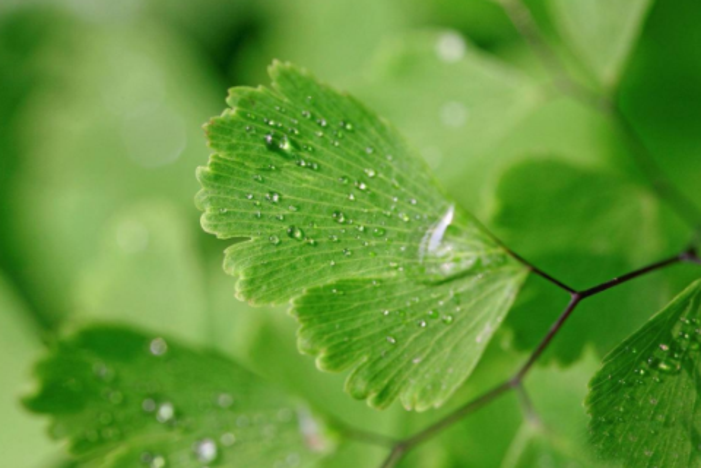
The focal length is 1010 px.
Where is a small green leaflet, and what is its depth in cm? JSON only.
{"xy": [352, 242], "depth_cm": 5.2}
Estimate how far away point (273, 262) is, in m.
0.051
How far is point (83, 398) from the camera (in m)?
0.067
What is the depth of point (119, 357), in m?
0.069
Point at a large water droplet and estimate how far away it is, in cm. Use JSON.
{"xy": [446, 250], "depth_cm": 5.4}
